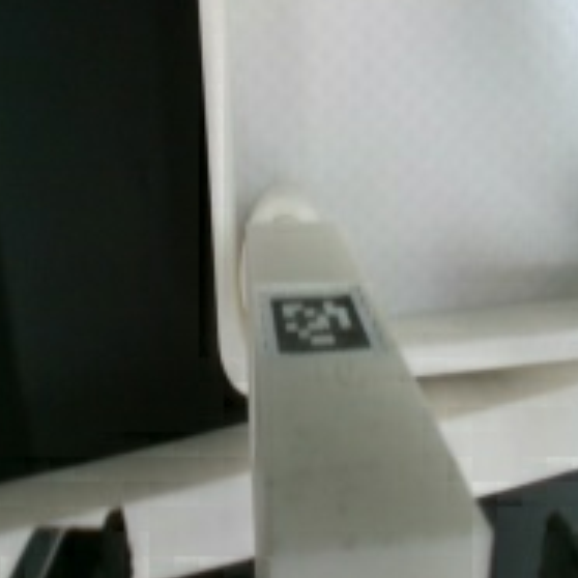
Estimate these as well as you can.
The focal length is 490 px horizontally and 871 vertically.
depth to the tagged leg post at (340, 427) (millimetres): 81
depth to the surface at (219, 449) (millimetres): 204
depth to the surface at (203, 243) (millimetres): 204
